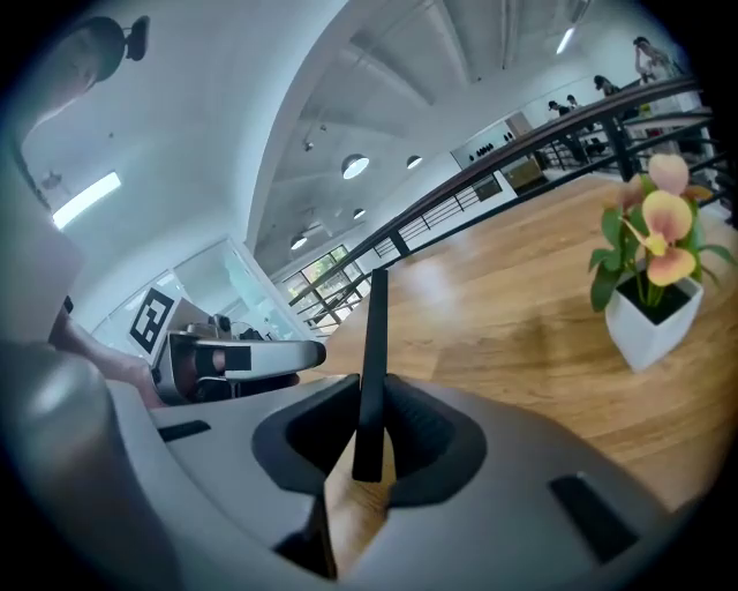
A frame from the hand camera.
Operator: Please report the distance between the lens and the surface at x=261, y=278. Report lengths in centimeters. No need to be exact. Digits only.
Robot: 226
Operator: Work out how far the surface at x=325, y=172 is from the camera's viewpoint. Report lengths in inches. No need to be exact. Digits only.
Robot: 154
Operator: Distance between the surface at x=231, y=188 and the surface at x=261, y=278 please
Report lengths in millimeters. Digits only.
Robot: 1324
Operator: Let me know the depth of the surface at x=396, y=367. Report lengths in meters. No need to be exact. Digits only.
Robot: 0.27
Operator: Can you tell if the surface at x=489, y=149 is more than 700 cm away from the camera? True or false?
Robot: false
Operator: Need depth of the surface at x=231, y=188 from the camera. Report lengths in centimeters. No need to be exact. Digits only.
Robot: 175
